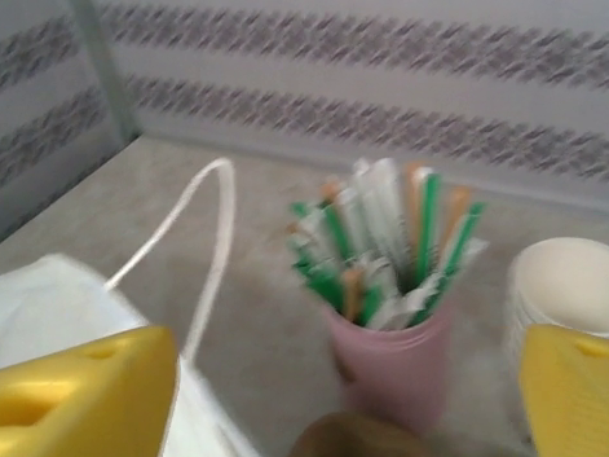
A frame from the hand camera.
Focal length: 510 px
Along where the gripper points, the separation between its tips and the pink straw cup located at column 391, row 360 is 21 centimetres.
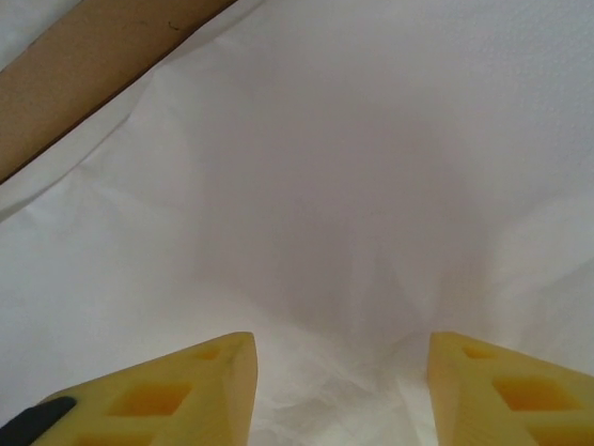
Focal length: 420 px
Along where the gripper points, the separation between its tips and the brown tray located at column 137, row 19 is 5 centimetres.
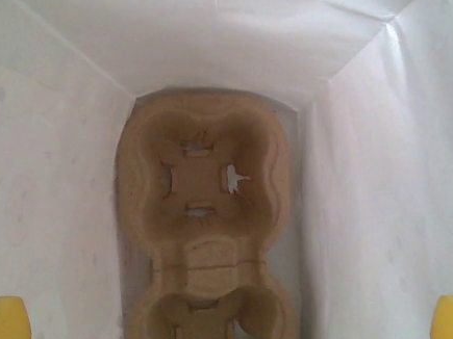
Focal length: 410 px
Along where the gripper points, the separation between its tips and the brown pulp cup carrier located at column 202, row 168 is 18 centimetres.
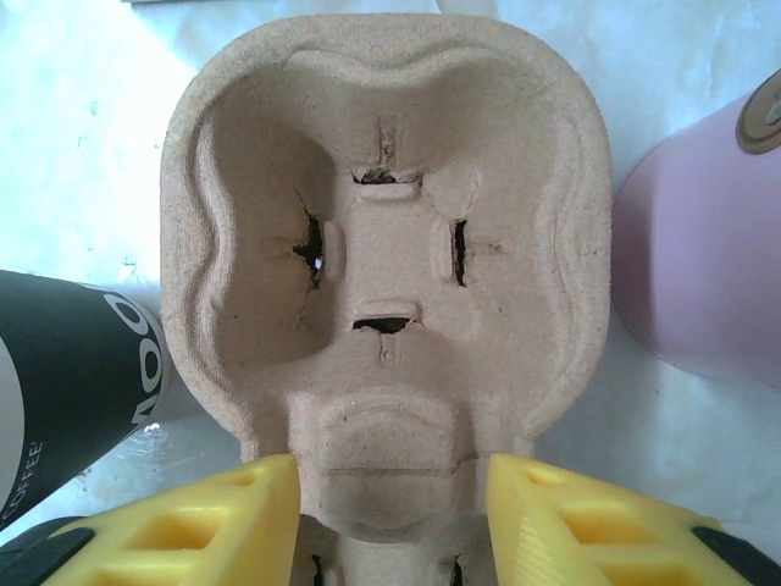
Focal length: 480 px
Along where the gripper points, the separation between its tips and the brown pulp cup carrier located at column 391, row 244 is 7 centimetres.
